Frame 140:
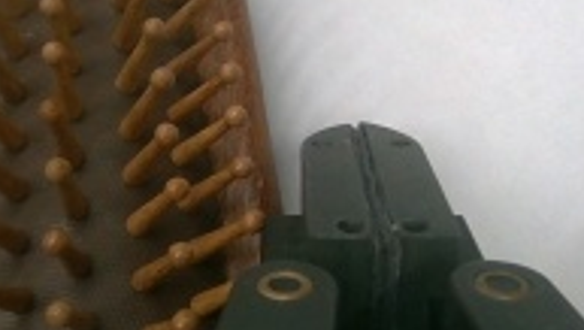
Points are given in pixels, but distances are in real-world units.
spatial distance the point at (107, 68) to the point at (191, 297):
4 cm.
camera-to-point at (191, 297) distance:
9 cm.
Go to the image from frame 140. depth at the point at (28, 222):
10 cm.
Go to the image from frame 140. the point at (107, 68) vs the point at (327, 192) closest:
The point at (327, 192).
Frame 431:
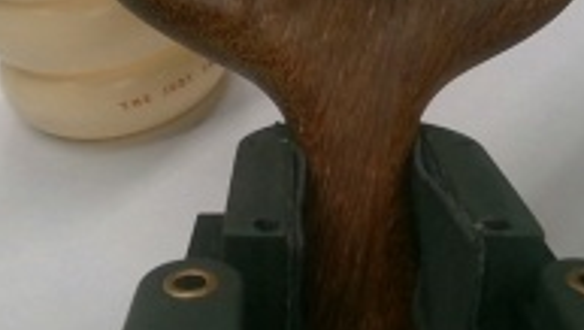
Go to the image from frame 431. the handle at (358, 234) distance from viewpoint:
8 cm.
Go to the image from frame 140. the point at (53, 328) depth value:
9 cm.
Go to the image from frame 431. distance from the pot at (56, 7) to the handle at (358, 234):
19 cm.
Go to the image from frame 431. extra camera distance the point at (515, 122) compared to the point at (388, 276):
17 cm.
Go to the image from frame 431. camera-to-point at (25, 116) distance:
27 cm.
